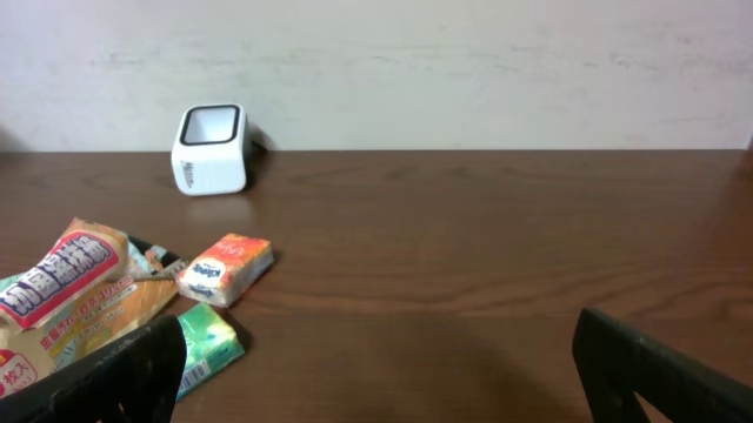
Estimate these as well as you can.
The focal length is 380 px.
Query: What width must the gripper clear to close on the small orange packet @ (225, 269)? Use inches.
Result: 2.0 inches.
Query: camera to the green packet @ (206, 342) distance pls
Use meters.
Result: 0.264 meters.
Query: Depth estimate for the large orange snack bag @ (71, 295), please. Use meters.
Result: 0.257 meters.
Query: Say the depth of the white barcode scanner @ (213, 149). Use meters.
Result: 0.466 meters.
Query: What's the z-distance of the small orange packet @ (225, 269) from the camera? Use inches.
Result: 12.4 inches.
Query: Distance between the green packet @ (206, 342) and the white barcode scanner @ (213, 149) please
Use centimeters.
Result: 27.4 centimeters.
